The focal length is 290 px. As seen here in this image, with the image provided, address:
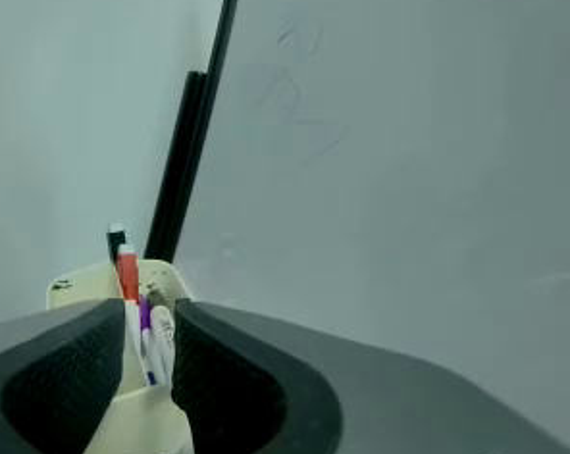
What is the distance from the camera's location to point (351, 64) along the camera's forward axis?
0.391 feet

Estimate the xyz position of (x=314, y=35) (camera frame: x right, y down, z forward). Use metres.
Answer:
(0.021, -0.092, 0.132)

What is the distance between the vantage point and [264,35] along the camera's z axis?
16.0 centimetres

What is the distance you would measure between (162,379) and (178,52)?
0.61 meters

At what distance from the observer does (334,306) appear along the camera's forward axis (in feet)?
0.41

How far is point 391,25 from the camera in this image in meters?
0.10

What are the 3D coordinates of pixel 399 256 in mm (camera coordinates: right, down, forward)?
(39, 11, 108)

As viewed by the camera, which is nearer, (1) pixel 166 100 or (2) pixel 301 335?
(2) pixel 301 335

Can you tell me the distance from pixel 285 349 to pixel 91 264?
2.202ft

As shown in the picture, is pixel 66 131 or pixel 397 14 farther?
pixel 66 131

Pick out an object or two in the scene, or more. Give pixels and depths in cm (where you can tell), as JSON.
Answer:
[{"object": "purple marker", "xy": [147, 324]}, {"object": "holder", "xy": [139, 418], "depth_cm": 14.2}, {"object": "red marker", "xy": [128, 274], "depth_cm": 19.5}, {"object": "whiteboard", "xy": [484, 50]}]

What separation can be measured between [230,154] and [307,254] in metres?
0.09

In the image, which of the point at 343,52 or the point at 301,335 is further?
the point at 343,52

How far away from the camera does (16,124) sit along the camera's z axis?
360mm

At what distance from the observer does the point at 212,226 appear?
19.9 cm

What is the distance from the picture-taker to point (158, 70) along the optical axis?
0.51 meters

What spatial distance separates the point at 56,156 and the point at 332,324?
1.907 ft

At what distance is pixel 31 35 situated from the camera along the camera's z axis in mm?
311
